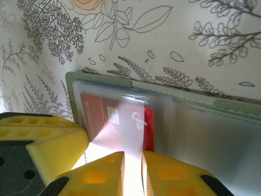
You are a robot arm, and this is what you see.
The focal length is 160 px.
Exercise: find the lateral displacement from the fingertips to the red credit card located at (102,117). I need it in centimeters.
Left by 2.0 cm.
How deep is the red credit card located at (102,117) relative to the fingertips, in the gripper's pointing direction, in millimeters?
17 mm.
